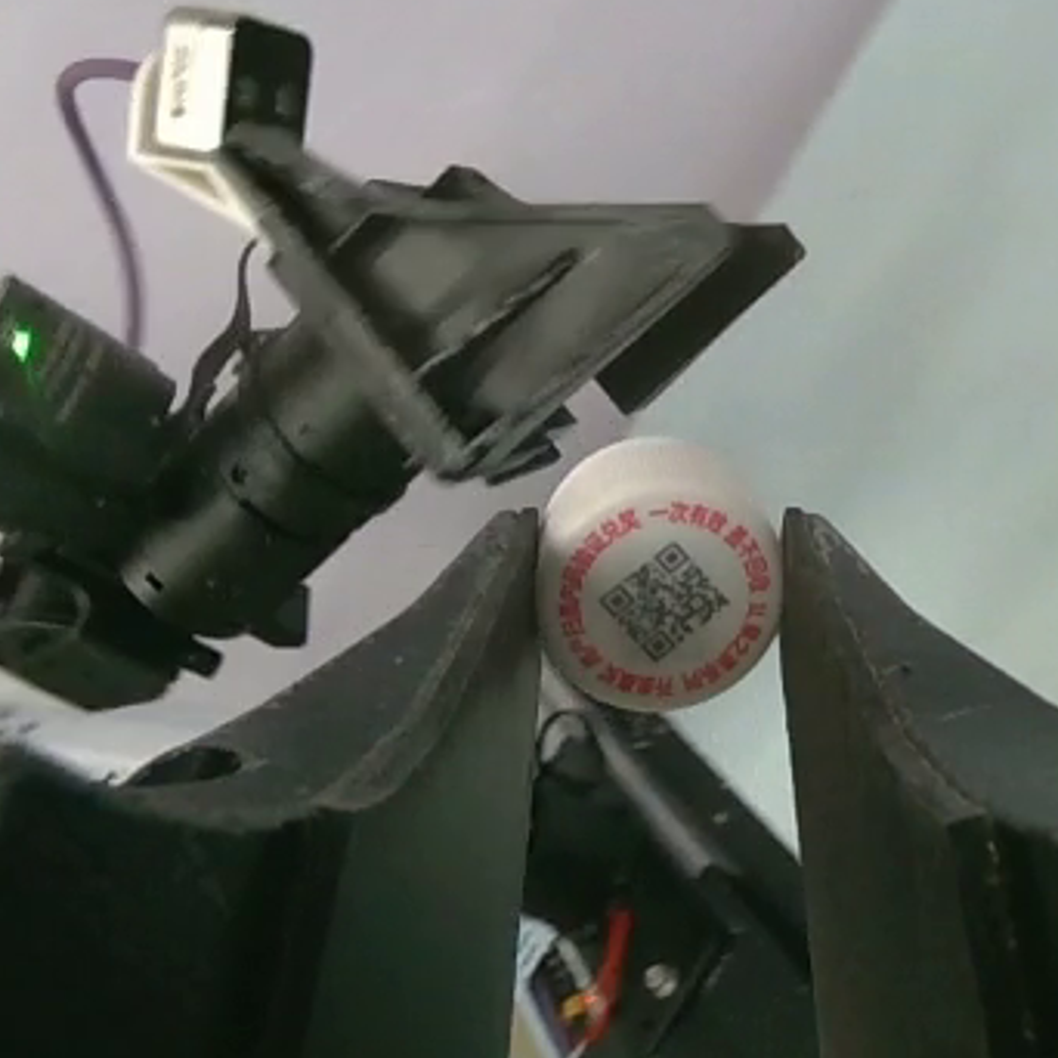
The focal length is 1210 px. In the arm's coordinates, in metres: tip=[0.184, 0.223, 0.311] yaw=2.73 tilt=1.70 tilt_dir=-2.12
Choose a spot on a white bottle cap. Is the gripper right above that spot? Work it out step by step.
White bottle cap: at (663, 552)
Spot straight below the gripper: right of the picture
Error right in the picture ≈ 0.007 m (measured parallel to the ground, though from here the point appears left of the landing spot)
Error up in the picture ≈ -0.012 m
Picture right, in the arm's axes = (cos(yaw), sin(yaw)) = (cos(2.73), sin(2.73)) = (-0.916, 0.400)
Picture up, in the arm's axes = (-sin(yaw), cos(yaw)) = (-0.400, -0.916)
Move = error right × picture right + error up × picture up = 0.007 × (-0.916, 0.400) + (-0.012) × (-0.400, -0.916) = (-0.002, 0.014) m
New position = tip + move = (0.184, 0.223) + (-0.002, 0.014) = (0.182, 0.237) m
Distance to move = √((-0.002)² + 0.014²) = 0.014 m
Lined up (within 0.02 m)? 0.014 < 0.02, so yes
